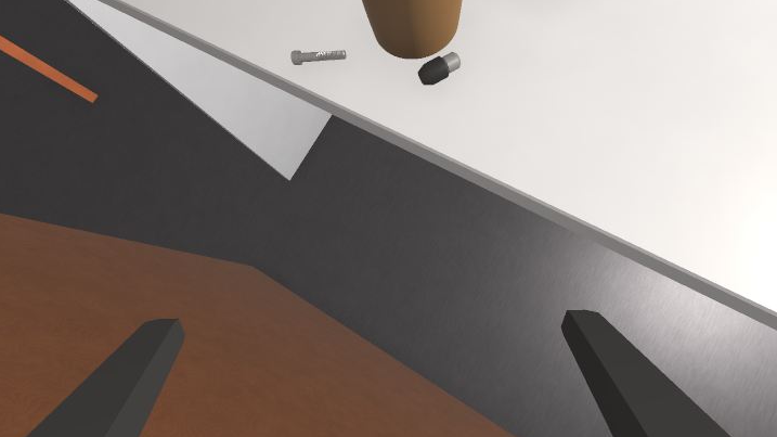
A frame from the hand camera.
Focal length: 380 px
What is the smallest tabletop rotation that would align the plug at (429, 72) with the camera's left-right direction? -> 27°
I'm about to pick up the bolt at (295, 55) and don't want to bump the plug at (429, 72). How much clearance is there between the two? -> 69mm
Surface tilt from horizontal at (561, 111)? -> 0°
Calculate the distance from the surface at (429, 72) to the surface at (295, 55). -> 123mm
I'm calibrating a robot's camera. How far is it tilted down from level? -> 75°
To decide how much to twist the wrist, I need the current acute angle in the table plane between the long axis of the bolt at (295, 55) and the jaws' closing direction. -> 3°
